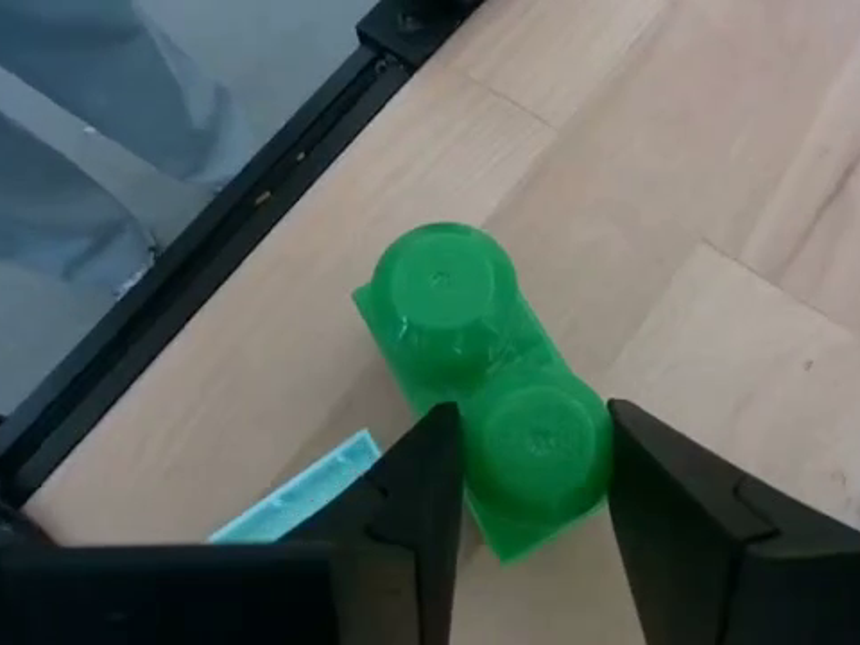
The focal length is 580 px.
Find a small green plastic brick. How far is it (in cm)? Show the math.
Position in the image: (464, 343)
Opposite edges: (410, 231), (573, 522)
Apparent span = sqrt((573 - 410)**2 + (522 - 231)**2) = 334 px
True span ~ 5.7 cm
Depth = focal length * true span / apparent span = 580 * 5.7 / 334 = 9.9 cm
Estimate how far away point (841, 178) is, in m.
0.147
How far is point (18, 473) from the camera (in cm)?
13.9
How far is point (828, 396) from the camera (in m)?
0.132
